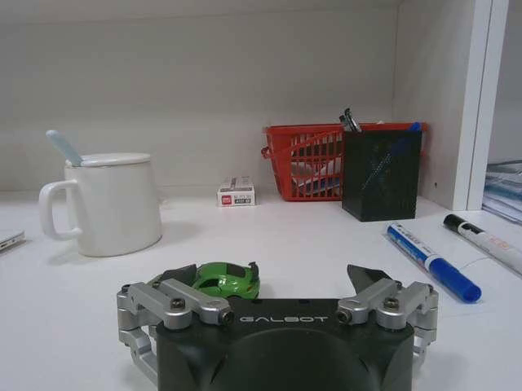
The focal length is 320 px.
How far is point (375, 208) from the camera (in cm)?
39.2
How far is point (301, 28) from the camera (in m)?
0.59
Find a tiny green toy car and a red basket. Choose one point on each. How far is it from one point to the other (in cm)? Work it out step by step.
Tiny green toy car: at (225, 280), depth ≈ 21.6 cm
Red basket: at (305, 154), depth ≈ 47.0 cm
Gap across the image ≈ 15.2 cm
Depth gap = 47.0 − 21.6 = 25.4 cm
Total distance = √(gap across the image² + depth gap²) = √(15.2² + 25.4²) = 29.6 cm
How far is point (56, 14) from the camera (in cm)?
55.7
